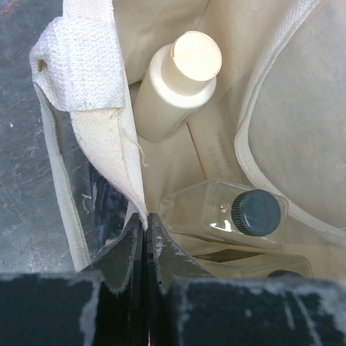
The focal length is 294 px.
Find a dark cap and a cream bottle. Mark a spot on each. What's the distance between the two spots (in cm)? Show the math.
Dark cap: pixel (235, 218), depth ~ 22.3 cm
Cream bottle: pixel (175, 82), depth ~ 26.8 cm
Difference across the image ~ 12.5 cm
Depth difference = 26.8 - 22.3 = 4.5 cm
Total distance = sqrt(difference across the image**2 + depth difference**2) = sqrt(12.5**2 + 4.5**2) = 13.3 cm
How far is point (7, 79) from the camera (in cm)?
36.7
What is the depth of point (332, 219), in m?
0.23
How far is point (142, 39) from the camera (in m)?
0.31
